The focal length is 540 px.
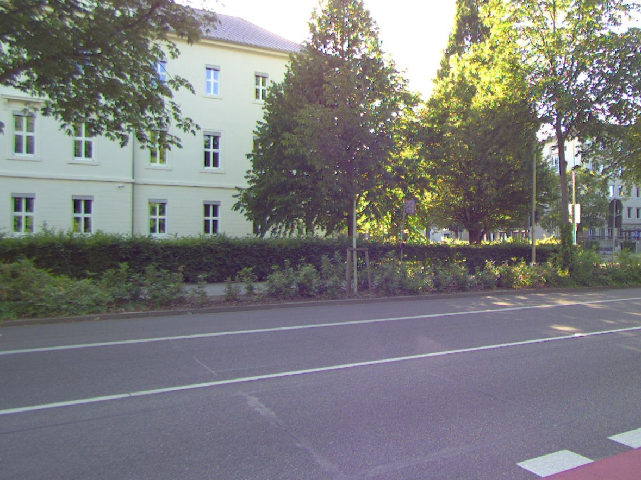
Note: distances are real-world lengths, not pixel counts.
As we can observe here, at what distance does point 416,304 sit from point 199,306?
4.88 metres

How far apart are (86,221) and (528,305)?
26069mm

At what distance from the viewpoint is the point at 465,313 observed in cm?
1057

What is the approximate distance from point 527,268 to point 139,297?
1156cm

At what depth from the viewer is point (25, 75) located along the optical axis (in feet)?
41.5

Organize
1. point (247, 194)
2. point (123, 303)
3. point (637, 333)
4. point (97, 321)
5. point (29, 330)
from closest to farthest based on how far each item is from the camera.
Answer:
point (637, 333) < point (29, 330) < point (97, 321) < point (123, 303) < point (247, 194)

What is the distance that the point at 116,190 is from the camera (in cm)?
3128

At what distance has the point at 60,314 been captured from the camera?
11091mm

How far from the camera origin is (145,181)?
3221 cm

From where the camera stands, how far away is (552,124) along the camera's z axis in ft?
56.5

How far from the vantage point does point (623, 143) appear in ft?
68.3

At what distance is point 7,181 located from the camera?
29.3 meters

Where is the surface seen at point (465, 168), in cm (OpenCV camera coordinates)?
(700, -331, 2516)

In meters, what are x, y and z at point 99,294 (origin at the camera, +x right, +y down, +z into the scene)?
(-4.61, 1.10, 12.03)

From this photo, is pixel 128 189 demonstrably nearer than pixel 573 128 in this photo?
No

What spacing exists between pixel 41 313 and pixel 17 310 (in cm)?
45

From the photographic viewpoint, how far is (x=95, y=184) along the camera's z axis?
30.9 metres

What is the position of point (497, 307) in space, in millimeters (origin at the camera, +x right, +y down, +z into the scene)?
(3848, 1413, 11292)

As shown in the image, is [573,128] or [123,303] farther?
[573,128]

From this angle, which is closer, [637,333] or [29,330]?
[637,333]

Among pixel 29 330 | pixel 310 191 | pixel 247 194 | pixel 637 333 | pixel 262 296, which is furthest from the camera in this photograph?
pixel 247 194

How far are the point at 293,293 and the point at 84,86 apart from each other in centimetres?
639

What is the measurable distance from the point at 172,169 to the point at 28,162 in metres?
7.04
